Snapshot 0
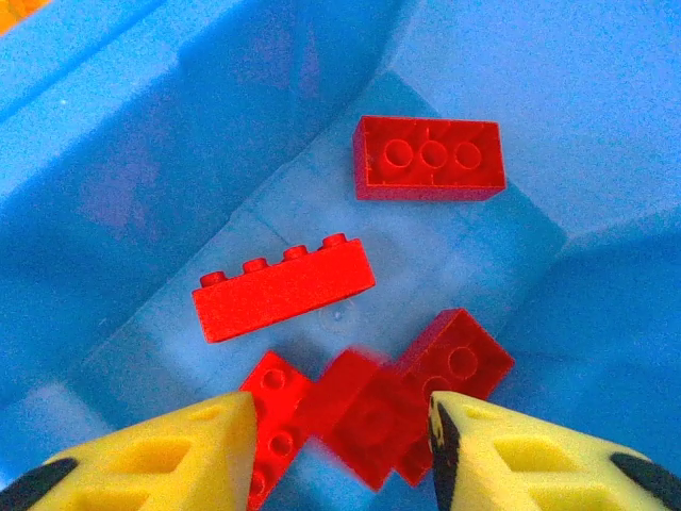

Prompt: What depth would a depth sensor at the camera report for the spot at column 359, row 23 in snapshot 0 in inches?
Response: about 5.4 in

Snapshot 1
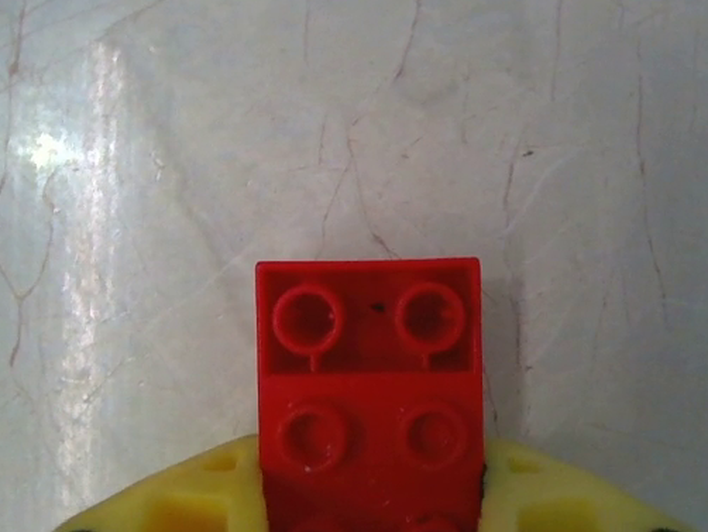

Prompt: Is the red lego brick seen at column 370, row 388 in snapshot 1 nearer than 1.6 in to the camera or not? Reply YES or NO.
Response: NO

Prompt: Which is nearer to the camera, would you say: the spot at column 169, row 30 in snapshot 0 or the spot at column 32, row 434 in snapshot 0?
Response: the spot at column 169, row 30 in snapshot 0

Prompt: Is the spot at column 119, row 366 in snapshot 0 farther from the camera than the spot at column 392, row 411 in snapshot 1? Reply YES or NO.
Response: YES

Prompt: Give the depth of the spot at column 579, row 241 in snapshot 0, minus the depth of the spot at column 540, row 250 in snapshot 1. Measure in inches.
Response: 4.1 in

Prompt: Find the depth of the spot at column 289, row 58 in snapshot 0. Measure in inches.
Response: about 4.5 in

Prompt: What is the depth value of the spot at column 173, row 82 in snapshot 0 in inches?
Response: about 3.2 in

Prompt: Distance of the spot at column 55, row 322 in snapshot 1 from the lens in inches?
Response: about 3.8 in

